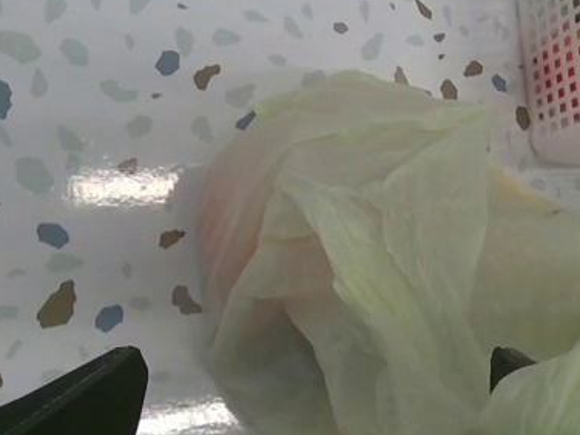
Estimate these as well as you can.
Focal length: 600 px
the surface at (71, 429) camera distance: 109 millimeters.
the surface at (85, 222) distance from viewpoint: 325 millimeters.
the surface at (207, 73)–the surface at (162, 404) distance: 189 millimeters.
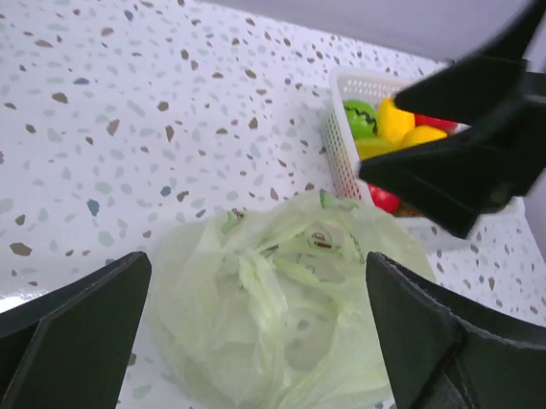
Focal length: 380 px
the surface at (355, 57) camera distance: 776 millimeters.
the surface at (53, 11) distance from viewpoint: 527 millimeters.
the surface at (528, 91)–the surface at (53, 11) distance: 607 millimeters.
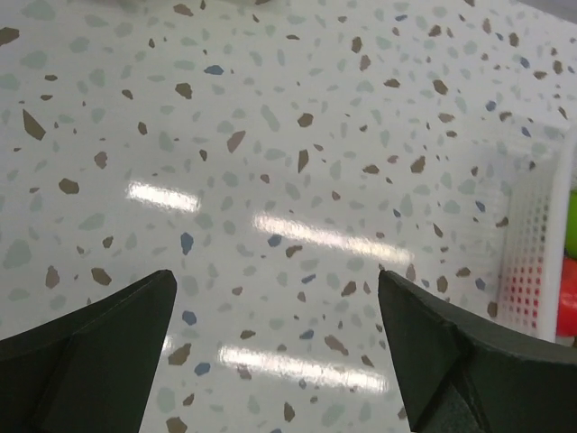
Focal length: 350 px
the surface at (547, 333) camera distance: 297 millimeters.
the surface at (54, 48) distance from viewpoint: 343 millimeters.
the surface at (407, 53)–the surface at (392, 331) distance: 384 millimeters.
